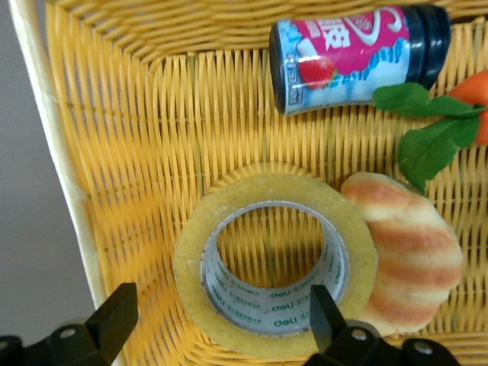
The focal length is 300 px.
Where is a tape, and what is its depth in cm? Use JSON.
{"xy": [267, 184], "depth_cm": 15.2}
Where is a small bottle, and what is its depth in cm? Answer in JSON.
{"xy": [351, 53], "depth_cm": 13.8}
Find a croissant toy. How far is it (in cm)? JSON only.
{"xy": [404, 244], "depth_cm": 17.4}
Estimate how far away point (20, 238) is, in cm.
22.3
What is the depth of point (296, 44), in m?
0.139
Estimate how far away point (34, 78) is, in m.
0.135
